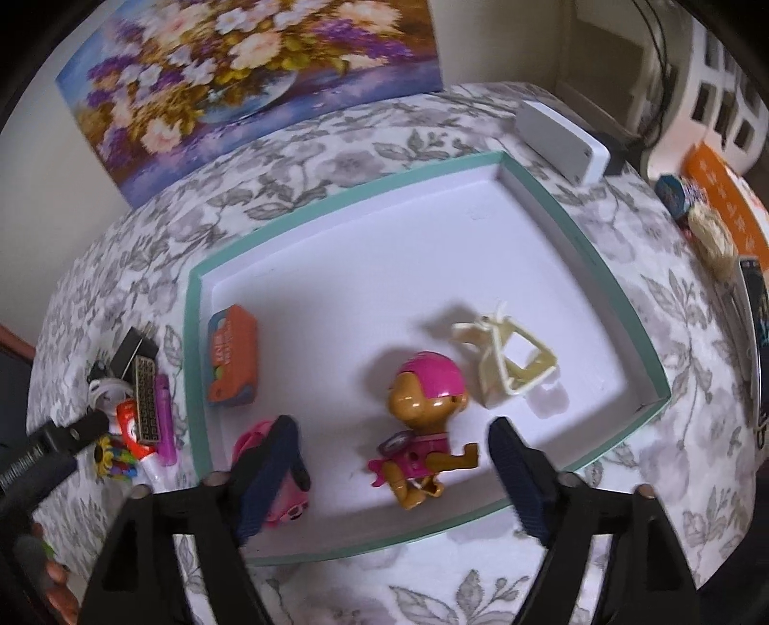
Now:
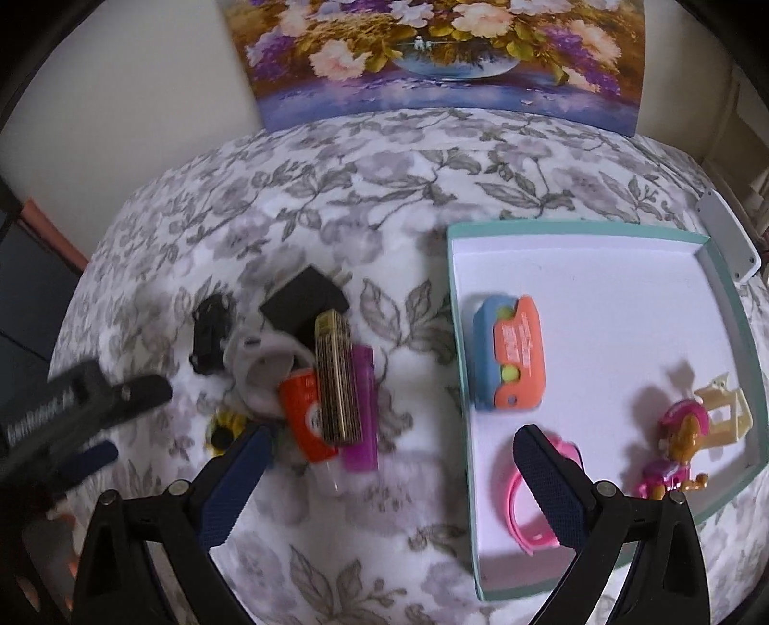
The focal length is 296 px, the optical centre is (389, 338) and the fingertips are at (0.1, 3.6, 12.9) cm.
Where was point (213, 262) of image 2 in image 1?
[100, 336]
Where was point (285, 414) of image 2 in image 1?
[121, 431]
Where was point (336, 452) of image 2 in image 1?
[150, 452]
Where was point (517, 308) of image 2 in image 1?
[226, 317]
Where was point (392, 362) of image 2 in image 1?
[178, 381]
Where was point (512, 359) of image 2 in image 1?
[219, 361]
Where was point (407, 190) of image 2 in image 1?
[198, 239]
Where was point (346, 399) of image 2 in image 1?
[141, 413]
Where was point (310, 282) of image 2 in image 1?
[130, 339]
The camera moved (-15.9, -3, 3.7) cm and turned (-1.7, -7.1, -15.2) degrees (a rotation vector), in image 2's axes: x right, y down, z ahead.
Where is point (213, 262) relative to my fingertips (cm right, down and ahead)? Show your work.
Match in image 1: (100, 336)
Lens distortion: too large to triangulate
Depth by eye ≈ 26.3 cm
Right of the camera ≈ -18.4 cm
Down from the camera ≈ -8.0 cm
Offset = (right, down, depth) - fingertips = (-18.4, -8.0, 26.3) - (0.1, 3.6, 12.9) = (-18.5, -11.6, 13.4) cm
Is that point where the fingertips would close? no
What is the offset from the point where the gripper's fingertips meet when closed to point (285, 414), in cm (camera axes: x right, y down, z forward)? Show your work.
Match in image 1: (121, 431)
Lens distortion: too large to triangulate
Depth by eye ≈ 15.9 cm
Right of the camera ≈ -6.0 cm
Down from the camera ≈ 4.4 cm
Offset = (right, down, depth) - fingertips = (-6.0, 4.4, 15.9) - (0.1, 3.6, 12.9) = (-6.1, 0.8, 3.0) cm
Is that point where the fingertips would close? no
